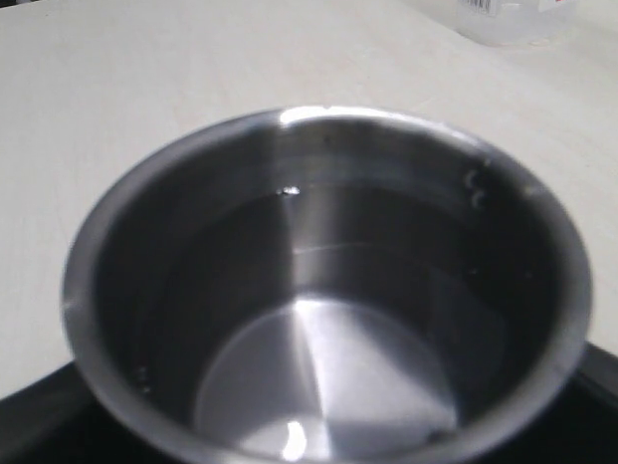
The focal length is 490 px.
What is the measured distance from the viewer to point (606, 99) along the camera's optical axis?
246 millimetres

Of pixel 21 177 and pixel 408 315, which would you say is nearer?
pixel 408 315

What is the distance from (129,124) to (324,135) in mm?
199

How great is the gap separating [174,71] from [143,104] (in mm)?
41

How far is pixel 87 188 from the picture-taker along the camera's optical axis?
0.228 m

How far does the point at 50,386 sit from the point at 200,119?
8.52 inches

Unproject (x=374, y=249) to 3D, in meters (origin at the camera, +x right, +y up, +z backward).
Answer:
(0.016, -0.004, -0.117)

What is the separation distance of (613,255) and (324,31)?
24.2 cm

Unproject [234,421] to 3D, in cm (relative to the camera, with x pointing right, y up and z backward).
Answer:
(-1.7, -4.3, -11.5)

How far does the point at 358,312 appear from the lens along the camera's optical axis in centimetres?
12.6

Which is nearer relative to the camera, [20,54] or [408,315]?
[408,315]

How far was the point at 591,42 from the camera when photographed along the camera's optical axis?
0.962 feet

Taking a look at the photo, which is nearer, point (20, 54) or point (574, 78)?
point (574, 78)

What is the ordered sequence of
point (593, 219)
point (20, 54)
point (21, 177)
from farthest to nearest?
point (20, 54) > point (21, 177) > point (593, 219)

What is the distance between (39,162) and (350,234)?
200 millimetres

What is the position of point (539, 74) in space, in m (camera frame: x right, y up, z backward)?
(0.127, 0.087, -0.269)

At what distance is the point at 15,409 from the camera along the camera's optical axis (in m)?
0.062

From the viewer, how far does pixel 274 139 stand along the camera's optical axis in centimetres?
9.9

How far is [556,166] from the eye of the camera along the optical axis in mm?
211

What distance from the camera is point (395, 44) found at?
0.313m

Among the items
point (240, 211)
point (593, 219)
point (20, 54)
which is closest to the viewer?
point (240, 211)

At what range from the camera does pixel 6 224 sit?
0.213 m

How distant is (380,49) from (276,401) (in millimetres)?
254
